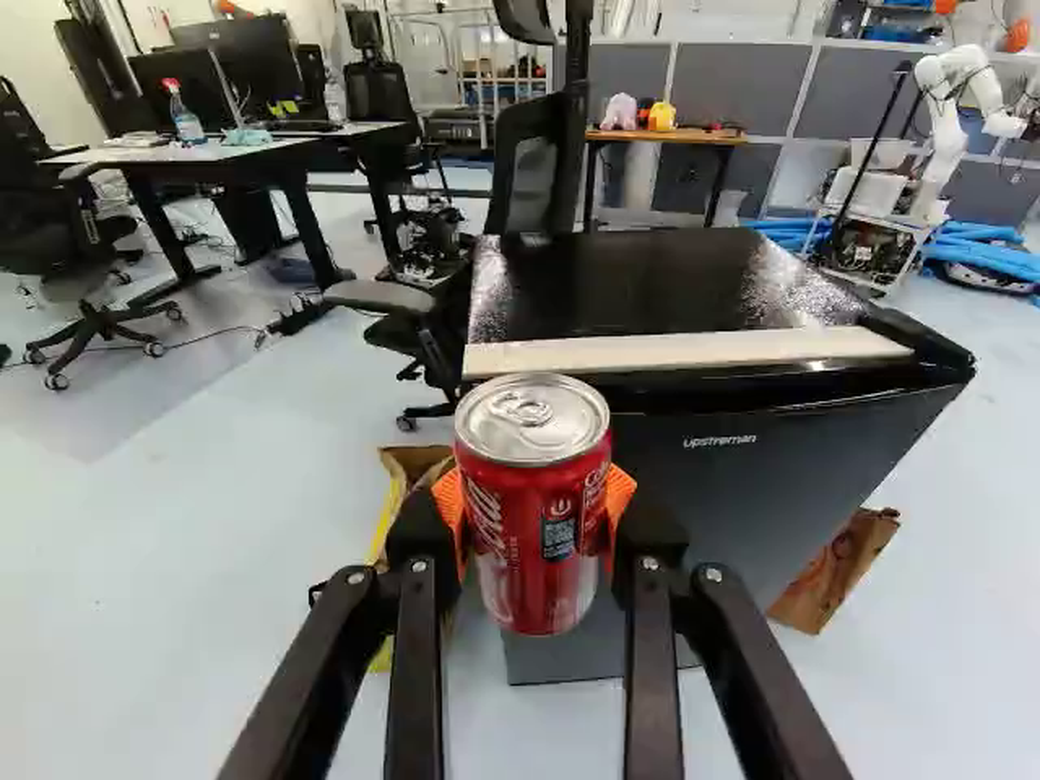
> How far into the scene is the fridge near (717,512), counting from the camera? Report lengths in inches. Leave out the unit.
18.1
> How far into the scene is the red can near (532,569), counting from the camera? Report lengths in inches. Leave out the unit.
5.9
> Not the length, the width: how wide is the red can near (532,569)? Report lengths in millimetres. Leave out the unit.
49
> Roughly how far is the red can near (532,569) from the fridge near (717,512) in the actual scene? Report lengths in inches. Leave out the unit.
15.1
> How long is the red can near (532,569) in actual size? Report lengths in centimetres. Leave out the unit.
11.6
